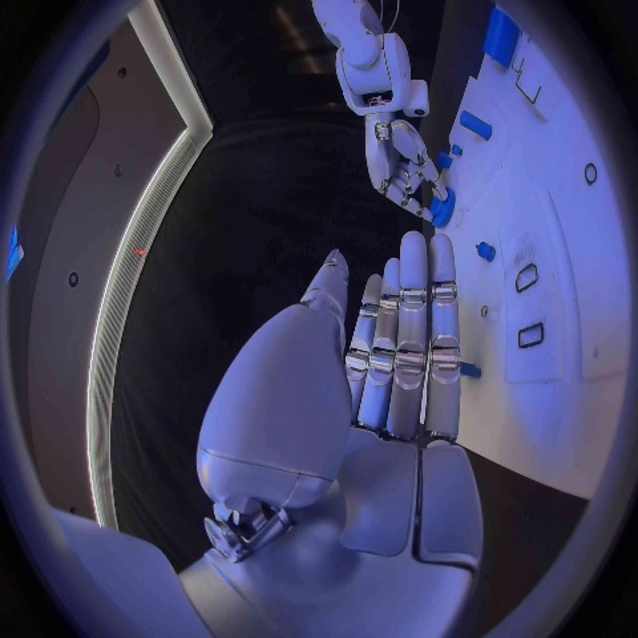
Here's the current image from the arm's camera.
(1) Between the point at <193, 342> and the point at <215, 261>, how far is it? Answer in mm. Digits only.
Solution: 320
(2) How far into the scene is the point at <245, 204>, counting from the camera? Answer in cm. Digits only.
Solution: 76.6
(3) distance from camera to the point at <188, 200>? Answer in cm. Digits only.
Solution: 86.3
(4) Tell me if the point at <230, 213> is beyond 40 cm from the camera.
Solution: yep
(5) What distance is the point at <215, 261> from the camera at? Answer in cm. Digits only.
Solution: 74.5
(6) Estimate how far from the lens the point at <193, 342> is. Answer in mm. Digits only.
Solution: 701
